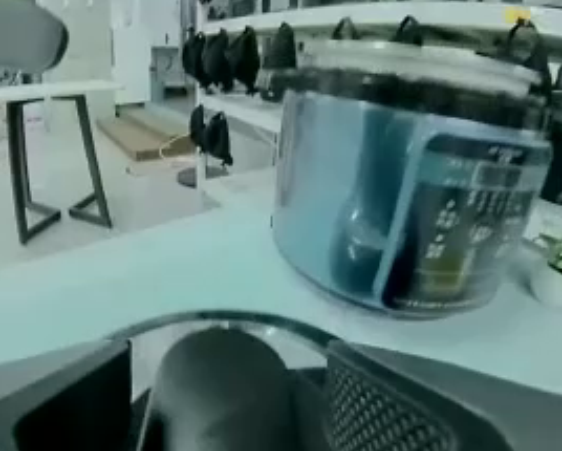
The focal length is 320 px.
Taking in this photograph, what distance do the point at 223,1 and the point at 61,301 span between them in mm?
1601

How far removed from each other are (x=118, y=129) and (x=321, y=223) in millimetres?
3612

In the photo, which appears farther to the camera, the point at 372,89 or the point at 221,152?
the point at 221,152

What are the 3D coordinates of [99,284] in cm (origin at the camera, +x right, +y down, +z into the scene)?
(-16.5, 5.8, 26.2)

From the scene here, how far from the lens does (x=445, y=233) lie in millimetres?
219

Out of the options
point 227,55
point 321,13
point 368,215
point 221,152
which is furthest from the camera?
point 221,152

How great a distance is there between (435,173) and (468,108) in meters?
0.05

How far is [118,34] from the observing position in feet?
10.84

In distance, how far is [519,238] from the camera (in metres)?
0.24

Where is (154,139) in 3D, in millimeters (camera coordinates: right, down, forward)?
(-1211, -823, 2798)

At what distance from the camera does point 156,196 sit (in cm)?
198.2

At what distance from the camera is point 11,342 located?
185 mm

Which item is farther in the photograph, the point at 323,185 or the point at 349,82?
the point at 323,185

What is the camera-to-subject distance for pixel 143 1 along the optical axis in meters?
3.41

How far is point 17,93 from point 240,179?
1262mm

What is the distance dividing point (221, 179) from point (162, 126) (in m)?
1.66

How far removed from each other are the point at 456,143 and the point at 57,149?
10.814ft

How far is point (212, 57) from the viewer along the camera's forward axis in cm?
119.9

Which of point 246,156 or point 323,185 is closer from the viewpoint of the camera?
point 323,185

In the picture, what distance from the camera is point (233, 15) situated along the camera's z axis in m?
1.42

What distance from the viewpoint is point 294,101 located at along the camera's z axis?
0.25 meters

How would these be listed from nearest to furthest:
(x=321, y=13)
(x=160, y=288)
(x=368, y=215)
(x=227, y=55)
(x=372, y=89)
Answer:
1. (x=372, y=89)
2. (x=368, y=215)
3. (x=160, y=288)
4. (x=321, y=13)
5. (x=227, y=55)

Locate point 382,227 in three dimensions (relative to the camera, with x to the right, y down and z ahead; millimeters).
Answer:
(74, 2, 231)
